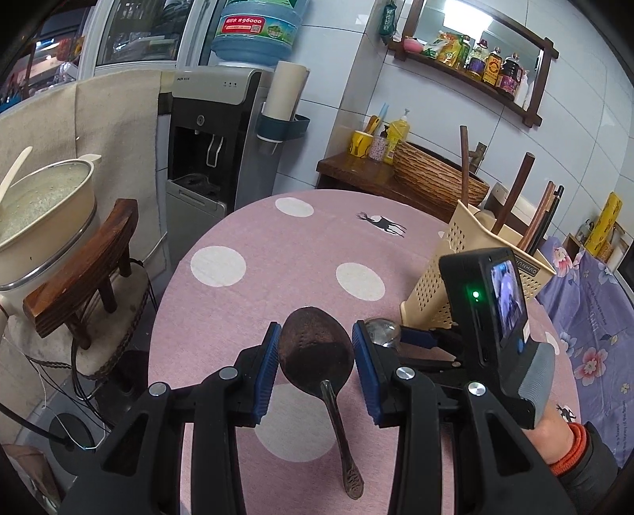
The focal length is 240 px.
Ranking the spot at (407, 97) and the spot at (357, 354) by depth, the farther comes out as the spot at (407, 97).
The z-distance from the camera to the spot at (207, 370) is 175 millimetres.
Comparing the spot at (213, 396) with the spot at (392, 239), the object at greater depth is the spot at (392, 239).
